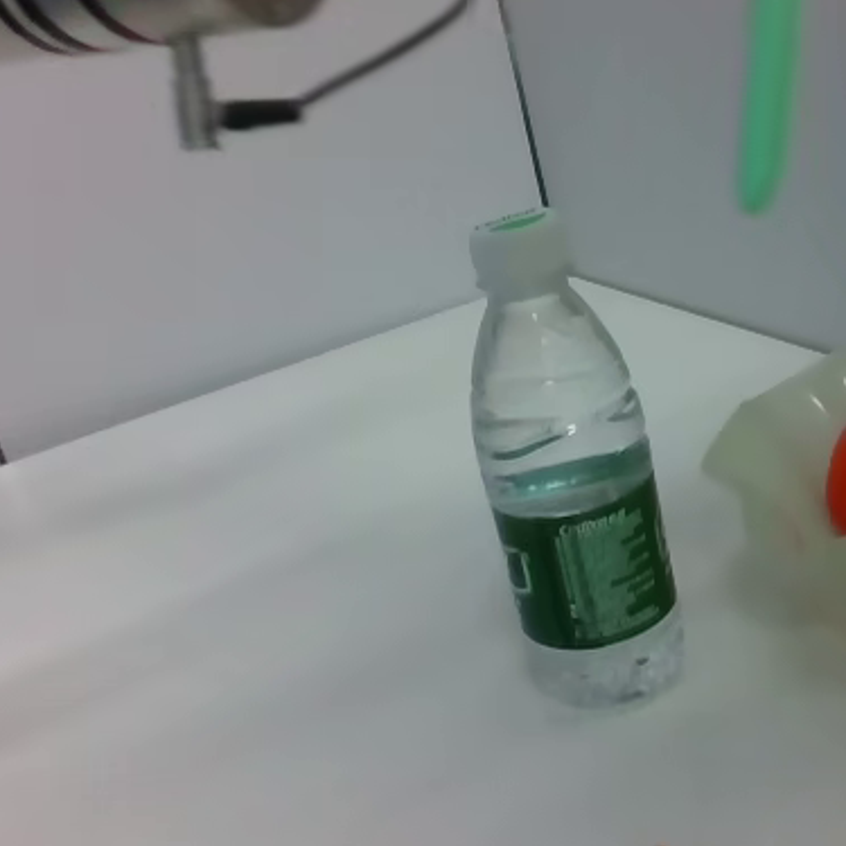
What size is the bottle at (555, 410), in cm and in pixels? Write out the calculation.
Actual span ≈ 17.7 cm
Opposite edges: (512, 217), (620, 702)
Span in the image = sqrt((620 - 512)^2 + (702 - 217)^2) = 497 px
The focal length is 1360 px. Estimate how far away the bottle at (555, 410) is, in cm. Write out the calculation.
Depth = focal length * actual span / span in the image = 1360 * 17.7 / 497 = 48.4 cm
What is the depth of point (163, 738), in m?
0.53
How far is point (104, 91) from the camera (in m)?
0.83
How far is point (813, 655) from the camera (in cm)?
50.3
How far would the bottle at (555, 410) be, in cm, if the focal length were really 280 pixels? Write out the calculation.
Depth = focal length * actual span / span in the image = 280 * 17.7 / 497 = 10.0 cm
